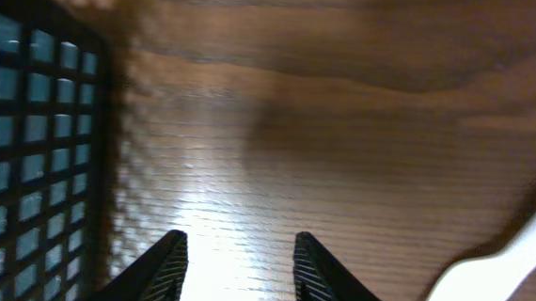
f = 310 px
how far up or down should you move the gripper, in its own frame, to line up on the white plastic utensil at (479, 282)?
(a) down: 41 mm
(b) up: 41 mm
a

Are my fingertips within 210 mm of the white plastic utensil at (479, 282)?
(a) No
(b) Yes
b

